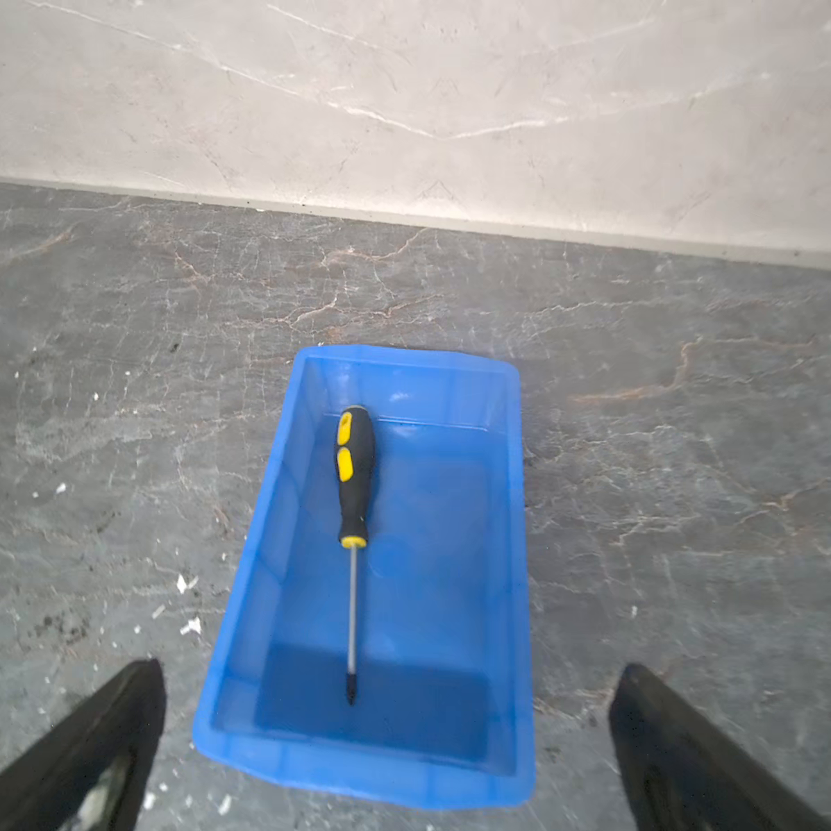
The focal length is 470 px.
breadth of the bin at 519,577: 13.0 centimeters.
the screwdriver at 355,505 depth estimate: 27.0 centimeters.
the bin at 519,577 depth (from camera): 20.7 centimeters.
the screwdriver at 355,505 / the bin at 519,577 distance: 10.2 centimeters.
